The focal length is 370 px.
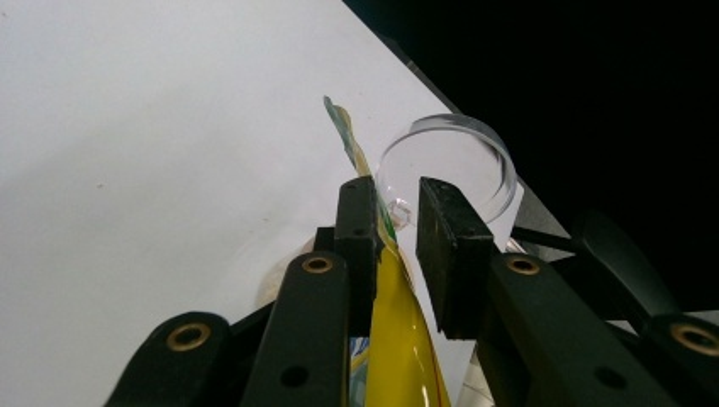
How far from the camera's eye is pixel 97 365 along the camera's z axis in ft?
0.711

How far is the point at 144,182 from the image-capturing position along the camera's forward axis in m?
0.266

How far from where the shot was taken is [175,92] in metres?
0.303

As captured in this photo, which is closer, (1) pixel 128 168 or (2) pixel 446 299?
(2) pixel 446 299

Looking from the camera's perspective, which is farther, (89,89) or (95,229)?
(89,89)

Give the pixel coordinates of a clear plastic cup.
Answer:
(458,156)

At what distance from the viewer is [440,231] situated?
87mm

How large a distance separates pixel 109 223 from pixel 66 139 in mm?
65

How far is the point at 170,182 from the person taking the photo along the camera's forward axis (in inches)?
10.85

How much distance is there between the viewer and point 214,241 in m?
0.277

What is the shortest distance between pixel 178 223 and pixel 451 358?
0.889ft

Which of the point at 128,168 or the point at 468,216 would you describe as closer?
the point at 468,216

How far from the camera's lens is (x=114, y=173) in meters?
0.258

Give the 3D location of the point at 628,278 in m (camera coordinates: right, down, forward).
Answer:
(0.320, 0.090, 0.435)

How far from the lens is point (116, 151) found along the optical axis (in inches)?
10.37

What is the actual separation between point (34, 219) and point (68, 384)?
10.1 centimetres

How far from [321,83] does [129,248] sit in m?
0.243

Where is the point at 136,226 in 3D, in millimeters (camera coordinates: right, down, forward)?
(-155, 16, 253)
